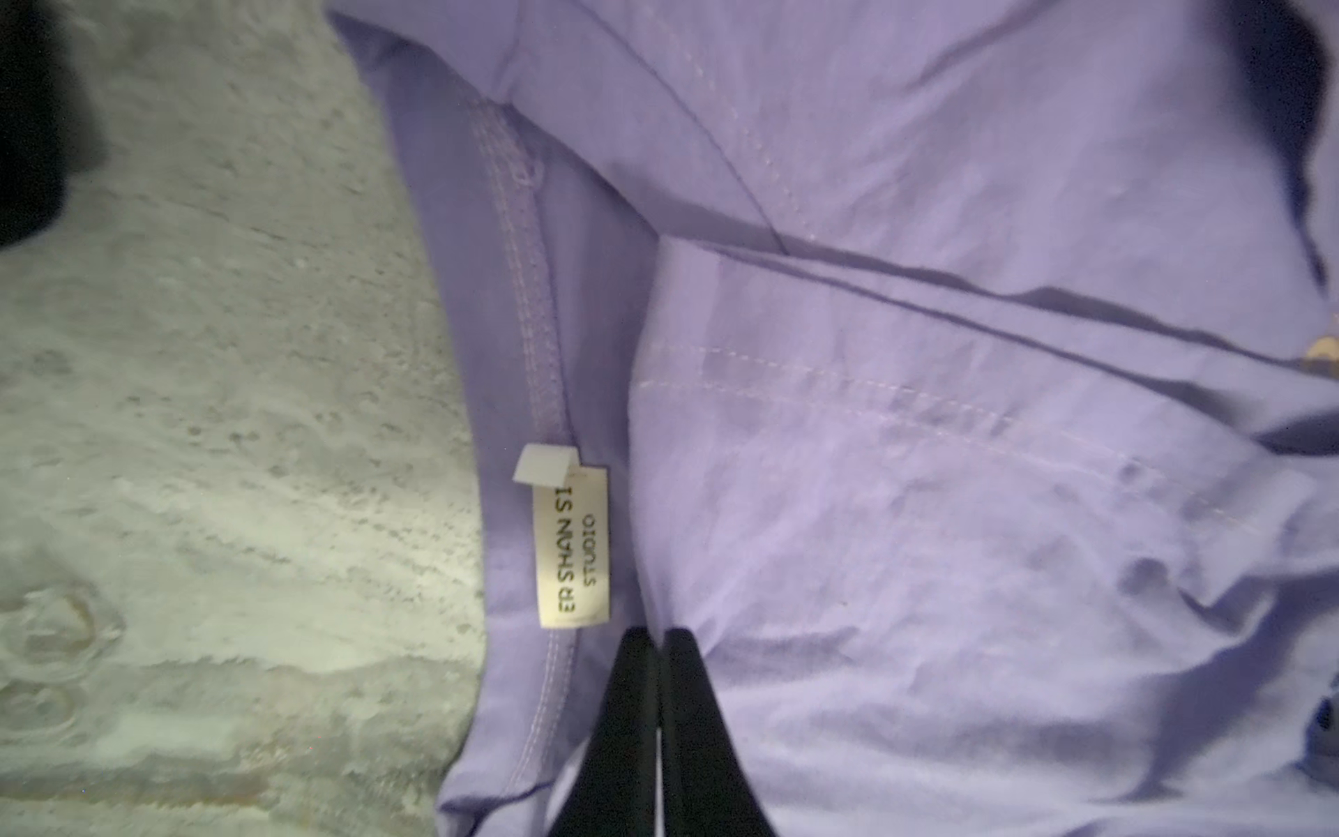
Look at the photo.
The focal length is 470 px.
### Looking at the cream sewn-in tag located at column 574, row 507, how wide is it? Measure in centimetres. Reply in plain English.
Probably around 1.7 centimetres.

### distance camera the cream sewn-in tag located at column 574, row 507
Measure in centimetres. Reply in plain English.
It's roughly 10.7 centimetres from the lens.

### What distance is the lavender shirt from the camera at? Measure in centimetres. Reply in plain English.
I'd say 9.0 centimetres.

